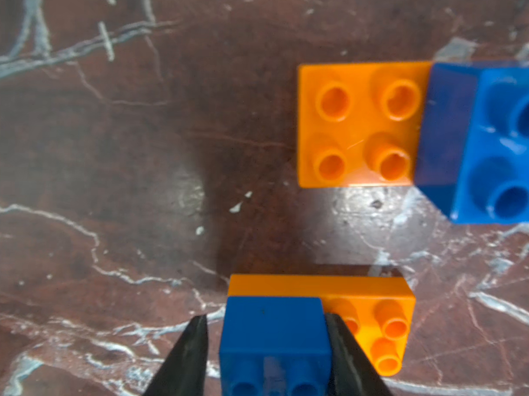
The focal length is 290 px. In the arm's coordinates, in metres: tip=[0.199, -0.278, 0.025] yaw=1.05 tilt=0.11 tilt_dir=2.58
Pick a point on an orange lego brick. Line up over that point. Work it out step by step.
Orange lego brick: at (361, 103)
Spot straight below the gripper: (262, 327)
Gap right in the image ~ 0.025 m
Gap up in the image ~ 0.067 m
Image right, in the arm's axes = (cos(yaw), sin(yaw)) = (cos(1.05), sin(1.05)) = (0.498, 0.867)
Image up, in the arm's axes = (-sin(yaw), cos(yaw)) = (-0.867, 0.498)
Move = gap right * image right + gap up * image up = 0.025 * (0.498, 0.867) + 0.067 * (-0.867, 0.498) = (-0.046, 0.055) m
Goal = tip + move = (0.199, -0.278) + (-0.046, 0.055) = (0.153, -0.223) m
Distance to move = sqrt((-0.046)**2 + 0.055**2) = 0.072 m
Lined up before moving (within 0.02 m)? 0.072 >= 0.02, so no
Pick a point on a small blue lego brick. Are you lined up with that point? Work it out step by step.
Small blue lego brick: at (525, 133)
Spot straight below the gripper: (262, 327)
Gap right in the image ~ 0.050 m
Gap up in the image ~ 0.066 m
Image right, in the arm's axes = (cos(yaw), sin(yaw)) = (cos(1.05), sin(1.05)) = (0.498, 0.867)
Image up, in the arm's axes = (-sin(yaw), cos(yaw)) = (-0.867, 0.498)
Move = gap right * image right + gap up * image up = 0.050 * (0.498, 0.867) + 0.066 * (-0.867, 0.498) = (-0.032, 0.076) m
Goal = tip + move = (0.199, -0.278) + (-0.032, 0.076) = (0.167, -0.202) m
Distance to move = sqrt((-0.032)**2 + 0.076**2) = 0.082 m
Lined up (within 0.02 m)? 0.082 >= 0.02, so no
